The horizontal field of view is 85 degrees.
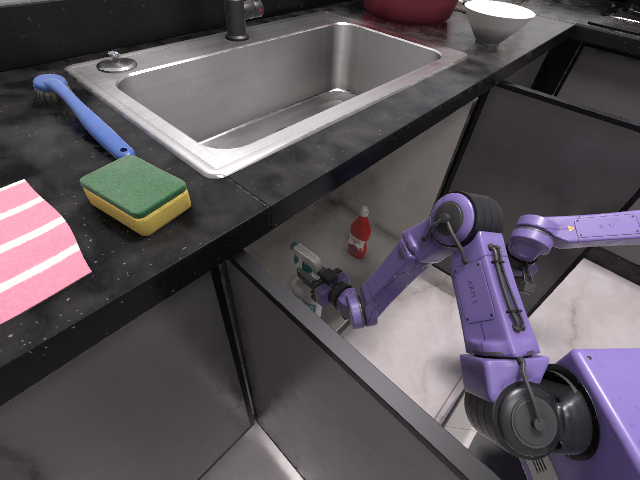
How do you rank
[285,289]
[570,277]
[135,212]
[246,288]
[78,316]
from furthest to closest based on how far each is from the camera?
[570,277] > [246,288] > [285,289] > [135,212] > [78,316]

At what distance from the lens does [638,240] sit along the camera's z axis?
0.69 metres

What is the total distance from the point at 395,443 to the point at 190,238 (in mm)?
285

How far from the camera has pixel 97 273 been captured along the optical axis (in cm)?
31.9

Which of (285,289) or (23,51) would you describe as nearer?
(285,289)

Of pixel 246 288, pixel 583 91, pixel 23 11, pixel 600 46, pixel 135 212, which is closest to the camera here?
pixel 135 212

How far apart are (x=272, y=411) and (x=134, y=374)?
0.33m

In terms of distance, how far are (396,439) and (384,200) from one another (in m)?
1.04

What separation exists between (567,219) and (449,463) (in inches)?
25.55

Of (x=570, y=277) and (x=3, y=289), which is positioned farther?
(x=570, y=277)

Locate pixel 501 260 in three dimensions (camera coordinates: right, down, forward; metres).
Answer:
(0.272, 0.031, 0.521)

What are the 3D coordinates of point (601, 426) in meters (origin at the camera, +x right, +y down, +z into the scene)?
(0.357, 0.236, 0.441)

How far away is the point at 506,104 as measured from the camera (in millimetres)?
853

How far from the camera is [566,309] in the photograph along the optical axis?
4.290 feet

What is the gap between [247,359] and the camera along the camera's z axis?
2.004 feet

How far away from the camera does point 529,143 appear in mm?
865

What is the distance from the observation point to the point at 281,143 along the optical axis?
48.7 cm

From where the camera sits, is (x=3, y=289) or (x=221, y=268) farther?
(x=221, y=268)

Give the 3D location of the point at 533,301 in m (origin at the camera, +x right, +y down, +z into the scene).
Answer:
(0.672, 0.193, 1.094)

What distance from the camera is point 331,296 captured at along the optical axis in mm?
839

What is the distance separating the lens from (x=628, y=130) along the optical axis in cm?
72.9

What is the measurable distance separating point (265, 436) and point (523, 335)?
750mm

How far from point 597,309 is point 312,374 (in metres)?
1.40
